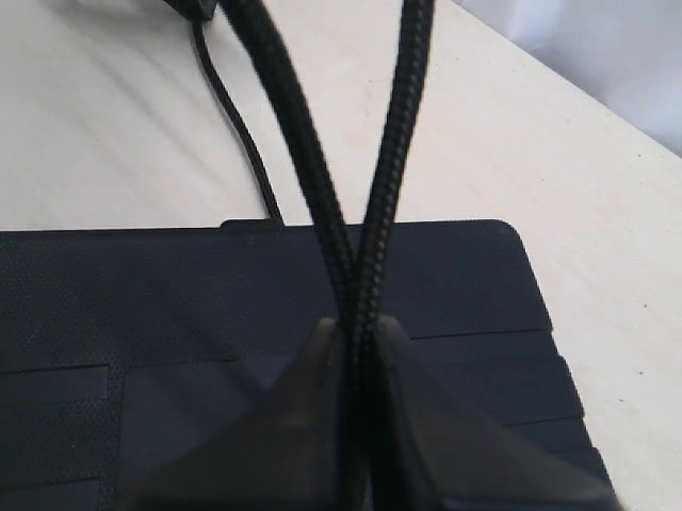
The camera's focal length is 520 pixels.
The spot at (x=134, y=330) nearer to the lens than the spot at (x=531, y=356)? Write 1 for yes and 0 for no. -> 1
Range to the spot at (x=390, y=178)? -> 0.106 m
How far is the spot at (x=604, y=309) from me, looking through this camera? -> 0.336 m
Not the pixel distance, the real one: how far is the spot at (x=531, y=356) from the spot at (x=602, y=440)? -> 0.101 m
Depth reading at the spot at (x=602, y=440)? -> 0.288 m
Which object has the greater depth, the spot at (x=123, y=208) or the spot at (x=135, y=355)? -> The spot at (x=123, y=208)
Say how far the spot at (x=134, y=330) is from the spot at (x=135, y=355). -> 0.010 m
